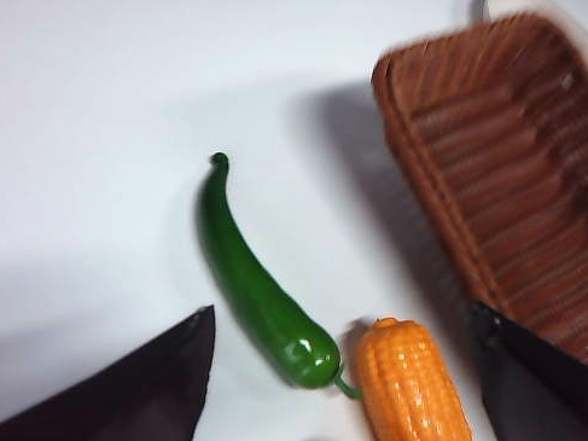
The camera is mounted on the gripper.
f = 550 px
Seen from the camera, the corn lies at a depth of 29.8 cm.
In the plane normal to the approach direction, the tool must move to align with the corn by 4.0 cm to the right and 13.3 cm down.
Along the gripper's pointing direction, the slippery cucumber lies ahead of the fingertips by 16.6 cm.
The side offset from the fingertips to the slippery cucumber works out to 4.9 cm to the left.
